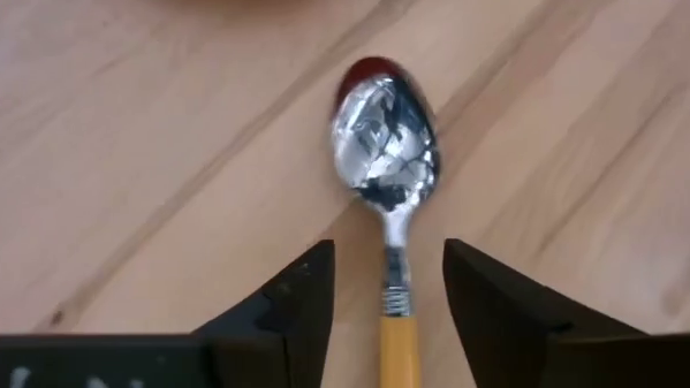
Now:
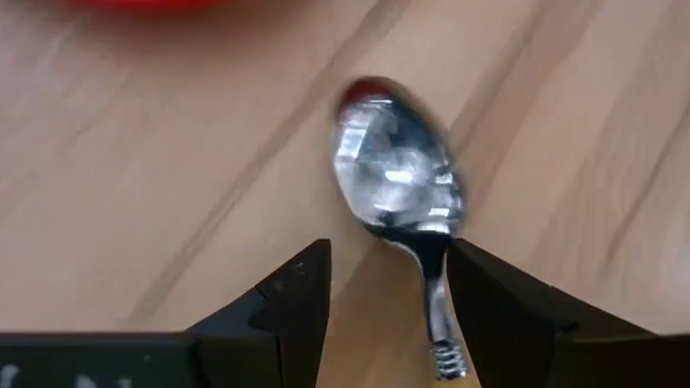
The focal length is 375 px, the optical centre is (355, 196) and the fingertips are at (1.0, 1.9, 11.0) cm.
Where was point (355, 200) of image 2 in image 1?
[344, 162]
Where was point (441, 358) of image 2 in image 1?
[391, 300]
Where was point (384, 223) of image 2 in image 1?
[366, 186]
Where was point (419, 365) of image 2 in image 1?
[373, 303]
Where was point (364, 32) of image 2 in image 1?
[376, 17]
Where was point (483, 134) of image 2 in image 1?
[463, 123]
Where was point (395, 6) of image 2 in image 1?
out of view
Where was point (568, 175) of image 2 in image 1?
[528, 170]
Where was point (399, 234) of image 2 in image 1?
[377, 197]
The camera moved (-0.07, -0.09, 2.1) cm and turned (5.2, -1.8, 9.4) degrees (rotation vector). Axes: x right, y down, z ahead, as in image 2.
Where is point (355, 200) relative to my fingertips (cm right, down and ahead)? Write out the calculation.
Match in image 1: (344, 162)
Lens distortion: small
Corrected for the turn = (344, 162) rotated by (-5.2, 1.8, -9.4) degrees = (353, 197)
Parallax in y = 197 - 200 = -3 px, too small to triangulate
Estimated depth ≈ 11.2 cm
Right of the camera = (x - centre x) · depth / focal length = (355 - 355) · 11.2 / 375 = 0.0 cm
Down from the camera = (y - centre y) · depth / focal length = (200 - 196) · 11.2 / 375 = 0.1 cm
Offset = (right, down, depth) - fingertips = (0.0, 0.1, 11.2) - (1.0, 1.9, 11.0) = (-1.0, -1.8, 0.2) cm
Would closing now pinch that exact spot? maybe
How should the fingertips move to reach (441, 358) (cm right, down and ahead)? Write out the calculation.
Match in image 1: (391, 300)
Lens distortion: small
Corrected for the turn = (391, 300) rotated by (-5.2, 1.8, -9.4) degrees = (424, 329)
Parallax in y = 329 - 358 = -29 px
Pixels from centre = 329 - 196 = 133 px
Depth = (focal length · move down - pixels from centre · move ahead) / parallax = (375 · (-0.09) - 133 · 2.1) / (-29) = (-33.75 - 279.3) / (-29) = -313.05 / (-29) = 10.8 cm
Right of the camera = (x - centre x) · depth / focal length = (441 - 355) · 10.8 / 375 = 2.5 cm
Down from the camera = (y - centre y) · depth / focal length = (358 - 196) · 10.8 / 375 = 4.7 cm
Offset = (right, down, depth) - fingertips = (2.5, 4.7, 10.8) - (1.0, 1.9, 11.0) = (1.5, 2.8, -0.2) cm
Would closing now pinch that exact spot? no
